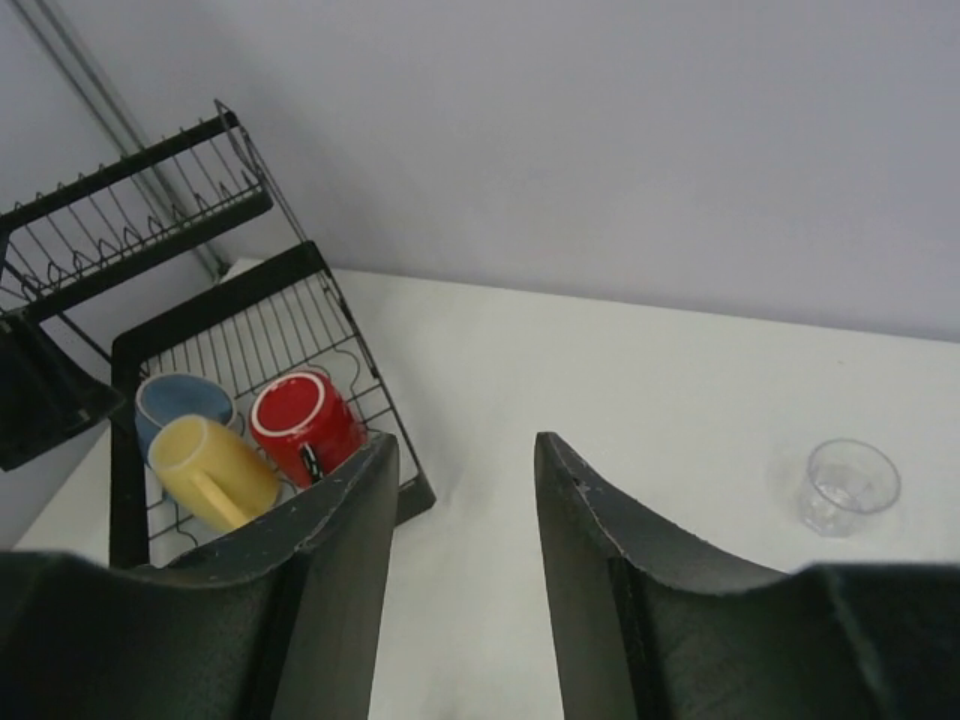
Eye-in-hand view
> Distance the end effector must still advance to come level with the red mug at (305, 426)? No need to be exact.
8 inches ahead.
> what's the side-to-side gap from the fingers to the yellow mug at (201, 461)
No need to be exact.
Around 9 inches to the left.
> Left of the end effector or right of it, where's the red mug at (305, 426)?
left
> Estimate how much forward motion is left before the fingertips come level with the yellow mug at (201, 461). No need to be exact.
That'd be 7 inches.
